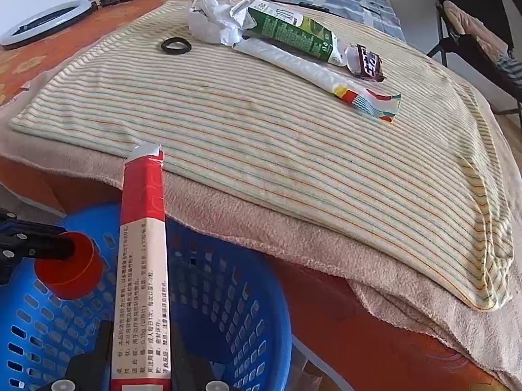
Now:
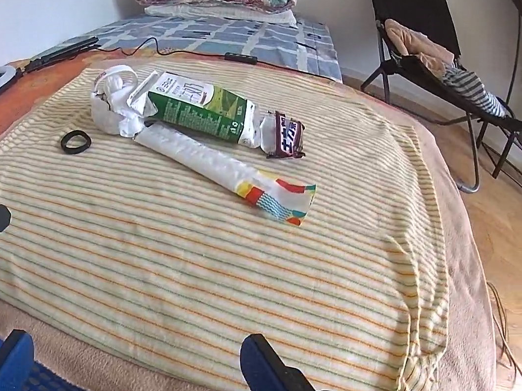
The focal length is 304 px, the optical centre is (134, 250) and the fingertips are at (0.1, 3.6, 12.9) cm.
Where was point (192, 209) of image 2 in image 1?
[299, 98]
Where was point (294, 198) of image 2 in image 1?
[383, 104]
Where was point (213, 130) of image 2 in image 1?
[307, 47]
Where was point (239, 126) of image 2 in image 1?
[329, 47]
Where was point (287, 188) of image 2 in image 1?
[375, 96]
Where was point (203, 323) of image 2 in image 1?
[324, 179]
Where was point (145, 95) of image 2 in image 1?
[245, 10]
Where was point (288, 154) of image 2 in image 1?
[371, 76]
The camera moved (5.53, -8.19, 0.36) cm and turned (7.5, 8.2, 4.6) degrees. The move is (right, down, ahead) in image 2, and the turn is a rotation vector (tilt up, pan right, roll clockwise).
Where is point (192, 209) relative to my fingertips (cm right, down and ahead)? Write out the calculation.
Match in image 1: (299, 98)
Lens distortion: too large to triangulate
Depth ≈ 25.2 cm
Right of the camera = (x - centre x) * depth / focal length = (192 - 134) * 25.2 / 304 = 4.8 cm
Down from the camera = (y - centre y) * depth / focal length = (209 - 250) * 25.2 / 304 = -3.4 cm
Offset = (right, down, depth) - fingertips = (4.8, -3.4, 25.2) - (0.1, 3.6, 12.9) = (4.7, -7.0, 12.3) cm
Would closing now pinch that exact spot? no
